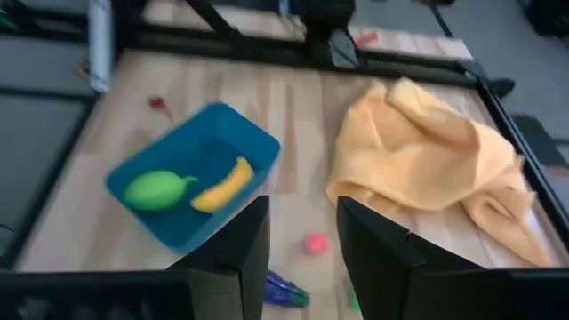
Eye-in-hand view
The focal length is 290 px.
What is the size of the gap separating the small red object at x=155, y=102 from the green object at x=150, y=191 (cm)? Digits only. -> 13.3
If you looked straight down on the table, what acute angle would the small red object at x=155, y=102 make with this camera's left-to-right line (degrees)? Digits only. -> 25
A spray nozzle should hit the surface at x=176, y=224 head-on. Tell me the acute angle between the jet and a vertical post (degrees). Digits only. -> 1
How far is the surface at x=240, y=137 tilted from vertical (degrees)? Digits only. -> 7
